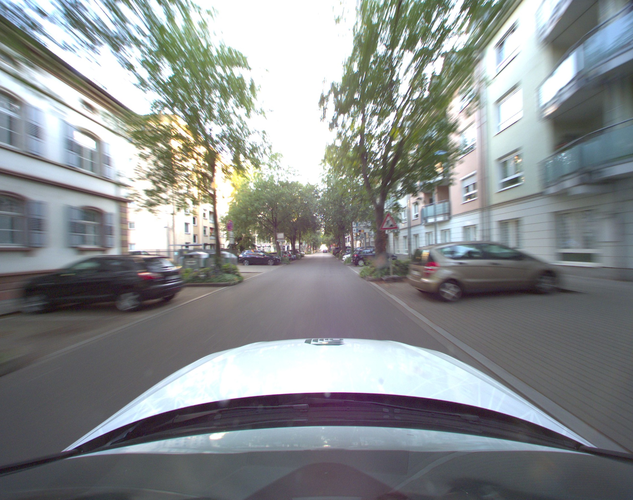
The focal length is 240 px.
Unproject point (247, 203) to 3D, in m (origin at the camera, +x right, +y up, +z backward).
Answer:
(-6.72, 4.16, -21.86)

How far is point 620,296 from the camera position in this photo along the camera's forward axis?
5.12 meters

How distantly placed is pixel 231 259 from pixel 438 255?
9993 millimetres

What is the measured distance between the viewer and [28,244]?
8984 mm

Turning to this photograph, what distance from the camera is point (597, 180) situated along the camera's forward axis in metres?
7.19

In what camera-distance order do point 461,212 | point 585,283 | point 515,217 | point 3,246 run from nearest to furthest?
1. point 585,283
2. point 3,246
3. point 515,217
4. point 461,212

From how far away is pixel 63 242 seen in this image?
10.2 metres

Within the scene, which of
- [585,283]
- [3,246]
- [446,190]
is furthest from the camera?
[446,190]

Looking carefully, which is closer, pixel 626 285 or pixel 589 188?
pixel 626 285

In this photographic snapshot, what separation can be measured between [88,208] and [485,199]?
20.0 m

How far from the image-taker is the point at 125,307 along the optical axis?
6682 millimetres

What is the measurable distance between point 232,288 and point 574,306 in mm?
10554

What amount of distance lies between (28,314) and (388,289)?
10.8m

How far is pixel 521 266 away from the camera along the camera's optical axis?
6.28m

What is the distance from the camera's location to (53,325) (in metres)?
5.57

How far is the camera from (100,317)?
618cm

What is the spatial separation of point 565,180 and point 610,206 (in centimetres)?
136

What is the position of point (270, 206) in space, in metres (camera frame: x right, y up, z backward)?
(-5.16, 4.31, -24.31)

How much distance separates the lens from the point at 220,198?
14029 millimetres

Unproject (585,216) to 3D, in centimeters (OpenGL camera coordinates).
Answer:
(908, 110, -814)

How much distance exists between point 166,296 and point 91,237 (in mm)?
7521

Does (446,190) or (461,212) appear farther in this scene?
(446,190)

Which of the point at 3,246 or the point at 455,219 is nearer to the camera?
the point at 3,246
